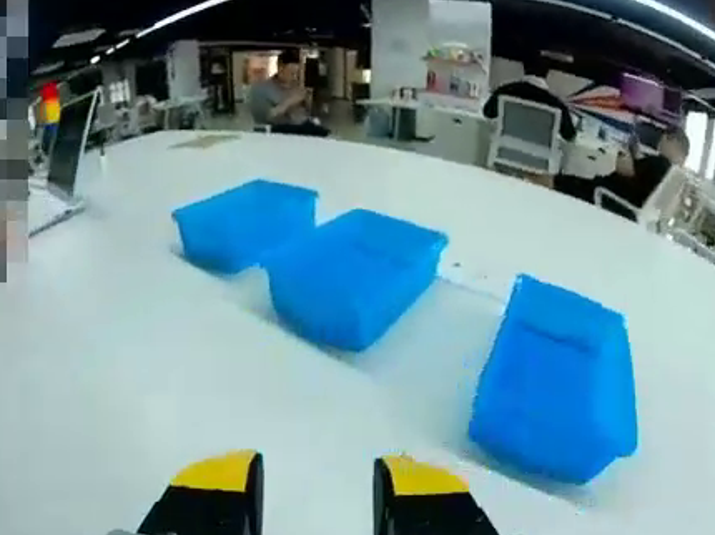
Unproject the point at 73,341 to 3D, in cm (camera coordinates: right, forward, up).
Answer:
(-28.2, 26.4, -7.0)

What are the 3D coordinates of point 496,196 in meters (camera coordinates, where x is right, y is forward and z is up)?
(0.300, 0.710, 0.153)

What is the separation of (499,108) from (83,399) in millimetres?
2524

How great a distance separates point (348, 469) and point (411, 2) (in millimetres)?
4996

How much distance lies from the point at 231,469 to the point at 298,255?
281 millimetres

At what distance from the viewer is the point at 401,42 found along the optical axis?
3911mm

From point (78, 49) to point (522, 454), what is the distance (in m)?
6.307

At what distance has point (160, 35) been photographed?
3735 mm

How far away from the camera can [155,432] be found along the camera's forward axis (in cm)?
20.2

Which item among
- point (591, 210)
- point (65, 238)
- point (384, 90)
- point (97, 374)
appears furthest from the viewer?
point (384, 90)

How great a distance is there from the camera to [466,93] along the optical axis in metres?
3.275

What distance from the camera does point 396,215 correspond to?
0.570 metres

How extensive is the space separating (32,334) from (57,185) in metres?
0.586

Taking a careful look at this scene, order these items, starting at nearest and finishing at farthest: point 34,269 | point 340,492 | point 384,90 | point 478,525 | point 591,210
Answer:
point 478,525
point 340,492
point 34,269
point 591,210
point 384,90

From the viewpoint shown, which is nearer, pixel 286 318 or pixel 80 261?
pixel 286 318

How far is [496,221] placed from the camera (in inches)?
23.00

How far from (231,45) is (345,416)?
535.8 centimetres

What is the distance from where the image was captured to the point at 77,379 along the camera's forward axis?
0.742 ft

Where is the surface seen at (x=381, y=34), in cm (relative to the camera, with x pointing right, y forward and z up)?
(40.9, 396.5, 311.2)

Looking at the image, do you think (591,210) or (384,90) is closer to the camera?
(591,210)

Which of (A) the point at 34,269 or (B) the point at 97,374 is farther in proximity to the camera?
(A) the point at 34,269

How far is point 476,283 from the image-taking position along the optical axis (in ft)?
1.324

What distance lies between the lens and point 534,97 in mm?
1992
